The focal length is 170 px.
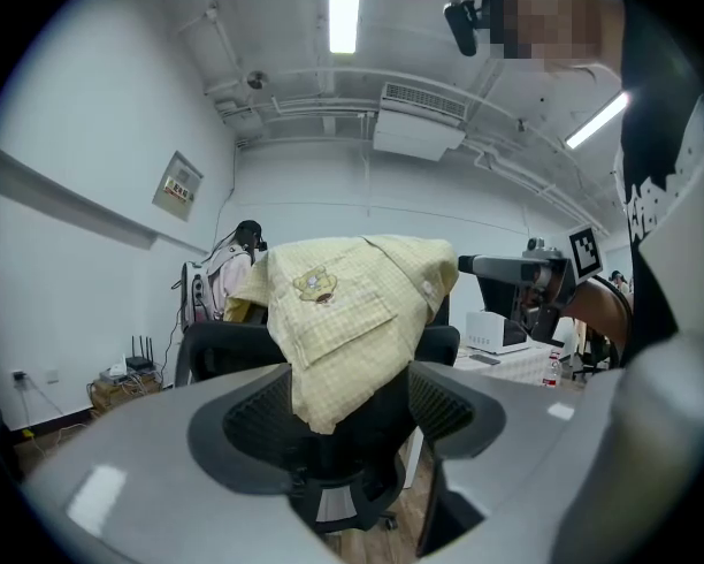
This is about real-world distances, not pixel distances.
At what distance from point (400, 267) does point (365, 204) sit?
1952mm

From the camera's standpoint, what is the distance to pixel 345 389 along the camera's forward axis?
136mm

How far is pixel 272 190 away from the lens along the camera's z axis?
1917 millimetres

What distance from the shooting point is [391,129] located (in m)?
1.536

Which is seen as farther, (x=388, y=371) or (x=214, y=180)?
(x=214, y=180)

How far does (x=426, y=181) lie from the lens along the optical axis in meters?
1.994

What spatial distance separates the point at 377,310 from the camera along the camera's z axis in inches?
7.07

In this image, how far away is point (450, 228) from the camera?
77.34 inches

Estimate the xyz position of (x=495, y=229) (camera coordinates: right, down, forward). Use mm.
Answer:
(2035, -739, 1996)

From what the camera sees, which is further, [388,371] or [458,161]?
[458,161]

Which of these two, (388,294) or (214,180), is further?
(214,180)

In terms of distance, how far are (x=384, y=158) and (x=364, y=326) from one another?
8.277 feet

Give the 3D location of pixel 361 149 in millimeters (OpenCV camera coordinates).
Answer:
(128, -1778, 1978)

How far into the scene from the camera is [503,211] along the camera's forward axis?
2.025 metres

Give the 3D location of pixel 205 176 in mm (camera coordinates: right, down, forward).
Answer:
(-1623, -1156, 1398)

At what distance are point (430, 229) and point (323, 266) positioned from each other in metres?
2.091

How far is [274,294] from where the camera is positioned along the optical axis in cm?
21.6

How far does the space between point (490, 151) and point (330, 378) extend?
2.836 meters

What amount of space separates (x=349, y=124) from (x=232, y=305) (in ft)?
9.033

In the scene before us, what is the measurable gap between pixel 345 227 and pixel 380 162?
1.035m

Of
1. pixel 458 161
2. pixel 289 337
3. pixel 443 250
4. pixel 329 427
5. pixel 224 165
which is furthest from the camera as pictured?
pixel 458 161

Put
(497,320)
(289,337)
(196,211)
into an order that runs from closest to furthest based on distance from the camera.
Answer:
(289,337) < (497,320) < (196,211)

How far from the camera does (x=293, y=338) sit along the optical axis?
16.2 cm
